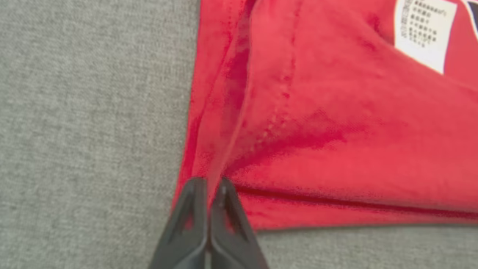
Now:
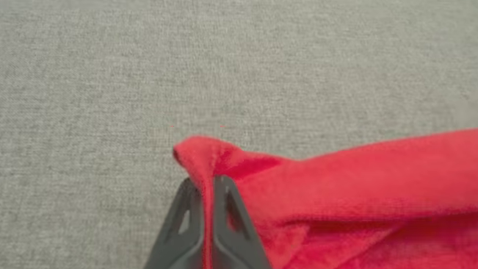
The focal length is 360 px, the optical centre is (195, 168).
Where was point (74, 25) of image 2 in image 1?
out of view
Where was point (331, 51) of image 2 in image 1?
out of view
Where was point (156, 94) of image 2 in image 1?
out of view
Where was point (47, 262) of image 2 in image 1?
out of view
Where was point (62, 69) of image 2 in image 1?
out of view
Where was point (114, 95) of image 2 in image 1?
out of view
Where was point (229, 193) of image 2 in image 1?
on the gripper
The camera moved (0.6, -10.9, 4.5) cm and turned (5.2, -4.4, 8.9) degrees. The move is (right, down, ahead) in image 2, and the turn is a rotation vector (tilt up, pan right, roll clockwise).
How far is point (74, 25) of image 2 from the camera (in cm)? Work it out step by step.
Same point in image 1: out of view, so can't triangulate
Estimated depth ≈ 19.2 cm
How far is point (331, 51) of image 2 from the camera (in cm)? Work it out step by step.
Same point in image 1: out of view, so can't triangulate
Estimated depth ≈ 19.1 cm
